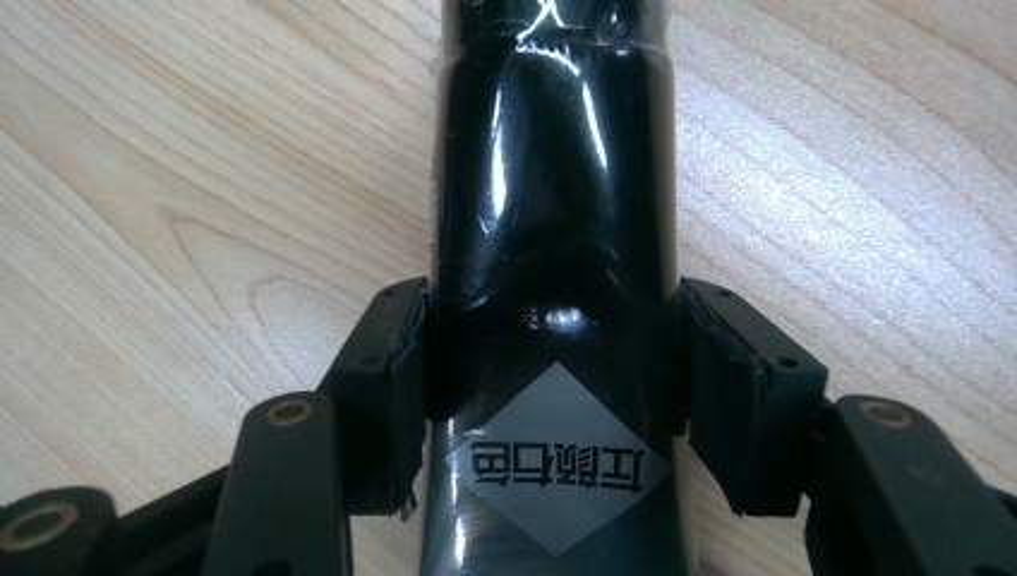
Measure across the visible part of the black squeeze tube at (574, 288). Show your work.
Physical size: about 3.7 cm
Opposite edges: (435, 288), (670, 288)
Size in pixels = 670 - 435 = 235 px
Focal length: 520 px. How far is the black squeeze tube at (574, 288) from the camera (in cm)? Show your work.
Depth = focal length * physical size / size in pixels = 520 * 3.7 / 235 = 8.2 cm
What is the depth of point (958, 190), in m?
0.099
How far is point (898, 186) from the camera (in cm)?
10.1
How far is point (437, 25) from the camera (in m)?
0.116
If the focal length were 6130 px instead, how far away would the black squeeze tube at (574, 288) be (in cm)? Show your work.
Depth = focal length * physical size / size in pixels = 6130 * 3.7 / 235 = 96.5 cm
